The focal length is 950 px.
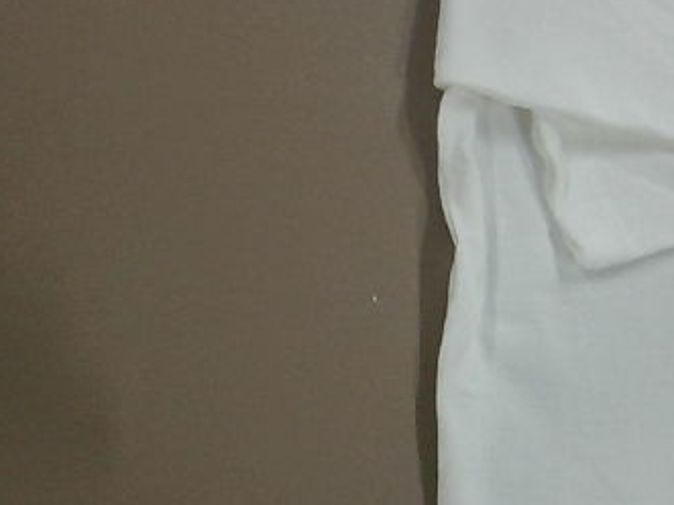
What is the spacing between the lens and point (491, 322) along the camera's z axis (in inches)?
11.39

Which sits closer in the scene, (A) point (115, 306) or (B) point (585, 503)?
(A) point (115, 306)

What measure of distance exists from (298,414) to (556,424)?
0.080 metres

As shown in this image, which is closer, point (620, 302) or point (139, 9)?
point (139, 9)

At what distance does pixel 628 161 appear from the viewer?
306mm

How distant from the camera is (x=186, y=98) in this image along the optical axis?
0.916ft

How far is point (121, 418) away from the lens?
26.1cm

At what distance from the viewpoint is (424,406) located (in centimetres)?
28.2

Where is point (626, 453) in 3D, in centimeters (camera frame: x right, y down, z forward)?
(8.8, 6.2, 29.3)

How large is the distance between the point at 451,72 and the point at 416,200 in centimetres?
4.1

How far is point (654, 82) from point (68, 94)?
0.184m

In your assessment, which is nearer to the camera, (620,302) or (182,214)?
(182,214)

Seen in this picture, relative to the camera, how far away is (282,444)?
271mm

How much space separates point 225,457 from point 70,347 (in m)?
0.054

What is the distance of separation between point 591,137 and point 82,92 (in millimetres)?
157

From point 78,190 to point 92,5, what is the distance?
55mm

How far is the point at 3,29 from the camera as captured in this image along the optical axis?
0.884 feet

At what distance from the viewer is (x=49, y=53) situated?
0.891 feet

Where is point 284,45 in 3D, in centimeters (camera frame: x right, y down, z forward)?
(-1.6, -6.2, 28.9)

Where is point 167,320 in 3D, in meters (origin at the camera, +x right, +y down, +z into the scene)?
(-0.048, 0.020, 0.268)

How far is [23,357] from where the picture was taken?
0.257 metres
